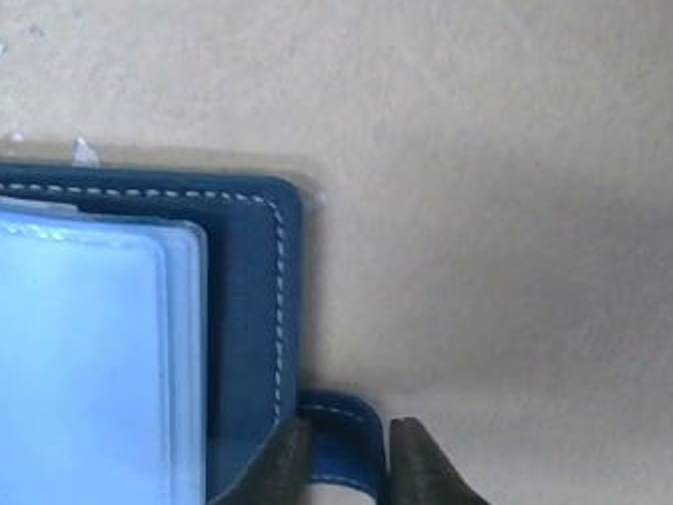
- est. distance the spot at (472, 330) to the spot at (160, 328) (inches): 2.1
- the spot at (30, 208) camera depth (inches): 5.5
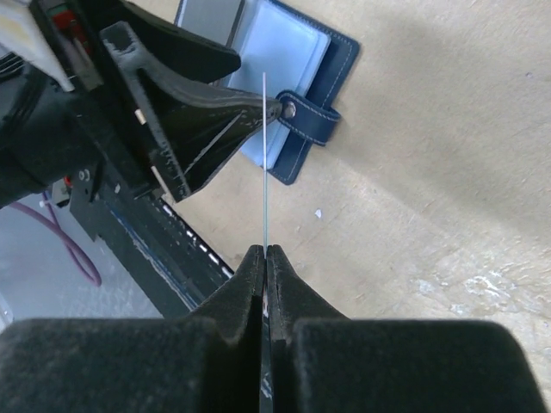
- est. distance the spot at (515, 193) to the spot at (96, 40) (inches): 8.1
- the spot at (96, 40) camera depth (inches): 5.9
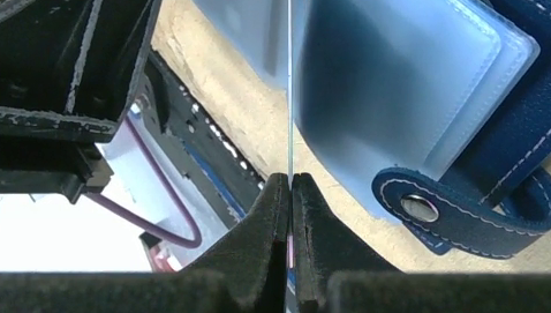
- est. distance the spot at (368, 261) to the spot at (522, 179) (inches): 2.3
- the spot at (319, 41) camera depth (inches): 5.8
